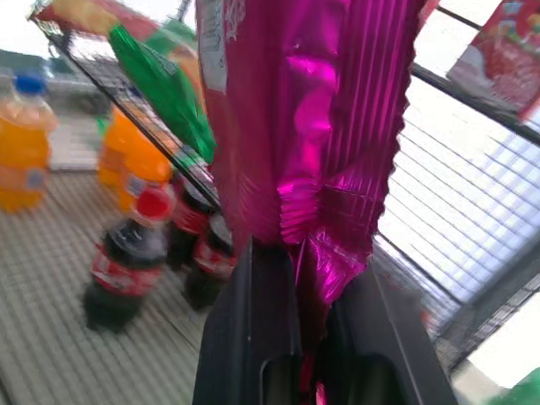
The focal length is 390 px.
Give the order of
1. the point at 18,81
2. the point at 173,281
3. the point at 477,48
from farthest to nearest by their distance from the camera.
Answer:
1. the point at 173,281
2. the point at 18,81
3. the point at 477,48

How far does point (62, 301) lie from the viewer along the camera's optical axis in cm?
38.8

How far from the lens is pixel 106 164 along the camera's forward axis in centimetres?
53.3

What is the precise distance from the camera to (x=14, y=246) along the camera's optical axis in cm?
41.5

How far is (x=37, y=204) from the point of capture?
45.4cm

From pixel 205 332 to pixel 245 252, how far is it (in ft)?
0.053

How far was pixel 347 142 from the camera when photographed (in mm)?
63

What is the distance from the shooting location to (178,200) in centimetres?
43.6

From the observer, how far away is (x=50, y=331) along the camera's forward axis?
1.166ft

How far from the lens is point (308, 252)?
69 mm

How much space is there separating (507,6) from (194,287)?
0.372 metres

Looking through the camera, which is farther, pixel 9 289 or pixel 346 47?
pixel 9 289

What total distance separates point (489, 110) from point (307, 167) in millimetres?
357

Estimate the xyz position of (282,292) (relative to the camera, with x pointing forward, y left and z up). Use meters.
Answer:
(0.064, -0.002, -0.015)

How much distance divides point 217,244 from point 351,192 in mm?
347

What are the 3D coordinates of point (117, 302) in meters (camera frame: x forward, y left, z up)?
(0.347, 0.137, -0.090)

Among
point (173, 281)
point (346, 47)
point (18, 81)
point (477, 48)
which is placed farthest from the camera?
point (173, 281)

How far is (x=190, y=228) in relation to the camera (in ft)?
1.438

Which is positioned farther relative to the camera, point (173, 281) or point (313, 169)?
point (173, 281)

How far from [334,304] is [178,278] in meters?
0.443

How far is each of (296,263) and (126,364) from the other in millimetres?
356

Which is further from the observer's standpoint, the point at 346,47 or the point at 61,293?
the point at 61,293

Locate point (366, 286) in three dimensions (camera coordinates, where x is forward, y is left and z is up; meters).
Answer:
(0.067, -0.017, -0.014)
